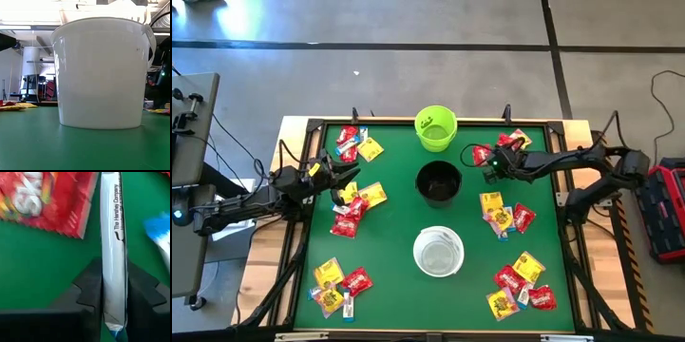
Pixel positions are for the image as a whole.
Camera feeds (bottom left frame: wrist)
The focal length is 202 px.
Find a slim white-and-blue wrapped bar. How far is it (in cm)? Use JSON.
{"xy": [113, 237], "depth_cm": 8.4}
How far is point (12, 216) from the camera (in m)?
0.108
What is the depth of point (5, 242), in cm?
10.6
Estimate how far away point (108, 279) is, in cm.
8.1
